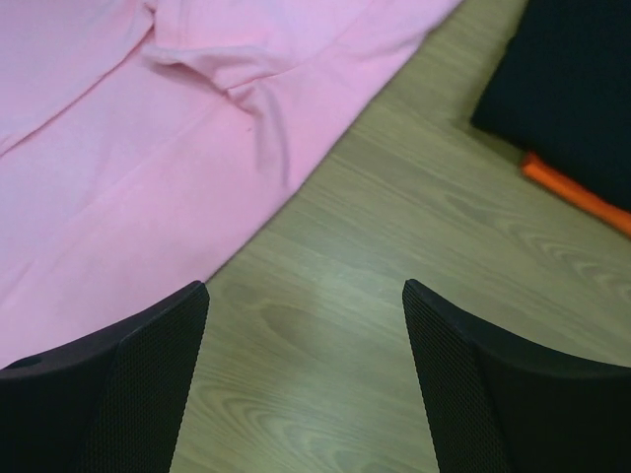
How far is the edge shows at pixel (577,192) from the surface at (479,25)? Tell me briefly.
Close to 16.1 cm.
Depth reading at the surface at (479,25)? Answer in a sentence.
It's about 32.6 cm away.
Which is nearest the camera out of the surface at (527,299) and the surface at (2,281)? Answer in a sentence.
The surface at (2,281) is closer.
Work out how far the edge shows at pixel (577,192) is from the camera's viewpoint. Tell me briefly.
30.9 cm.
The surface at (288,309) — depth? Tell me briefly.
Somewhere near 28.4 cm.
